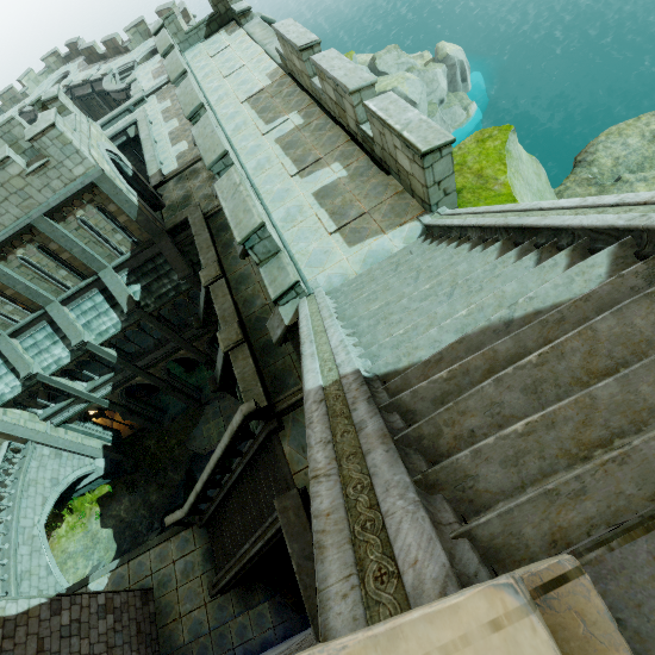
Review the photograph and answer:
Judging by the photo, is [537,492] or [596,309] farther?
[596,309]

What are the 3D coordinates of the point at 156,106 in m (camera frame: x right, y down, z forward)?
(-12.84, -16.54, 29.63)

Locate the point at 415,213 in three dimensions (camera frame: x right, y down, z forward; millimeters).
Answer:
(1735, -2227, 7638)

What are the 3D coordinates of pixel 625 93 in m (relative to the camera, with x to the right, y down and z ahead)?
(33.23, -25.91, 43.51)

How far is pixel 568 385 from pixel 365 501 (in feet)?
4.33

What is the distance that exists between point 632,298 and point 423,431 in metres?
1.47

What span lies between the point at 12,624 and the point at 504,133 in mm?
17597

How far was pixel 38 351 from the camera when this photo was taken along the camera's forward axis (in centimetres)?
1977

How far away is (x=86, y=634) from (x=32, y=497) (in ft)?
36.8

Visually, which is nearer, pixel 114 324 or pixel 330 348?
pixel 330 348

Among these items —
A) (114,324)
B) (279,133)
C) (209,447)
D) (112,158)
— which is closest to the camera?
(279,133)

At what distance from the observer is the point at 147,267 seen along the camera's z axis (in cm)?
1921

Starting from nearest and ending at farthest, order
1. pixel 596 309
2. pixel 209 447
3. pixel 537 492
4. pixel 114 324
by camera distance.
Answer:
pixel 537 492
pixel 596 309
pixel 114 324
pixel 209 447

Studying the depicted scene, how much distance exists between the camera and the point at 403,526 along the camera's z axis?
5.14 ft

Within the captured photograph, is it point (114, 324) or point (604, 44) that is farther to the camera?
point (604, 44)

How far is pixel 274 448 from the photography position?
1155cm

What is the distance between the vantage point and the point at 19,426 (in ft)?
67.0

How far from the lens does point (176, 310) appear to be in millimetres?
20703

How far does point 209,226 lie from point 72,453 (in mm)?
16761

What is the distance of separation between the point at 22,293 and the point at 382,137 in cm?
1848

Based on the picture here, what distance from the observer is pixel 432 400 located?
2.61 m

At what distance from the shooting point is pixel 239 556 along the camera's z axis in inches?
486

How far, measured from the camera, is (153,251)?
752 inches
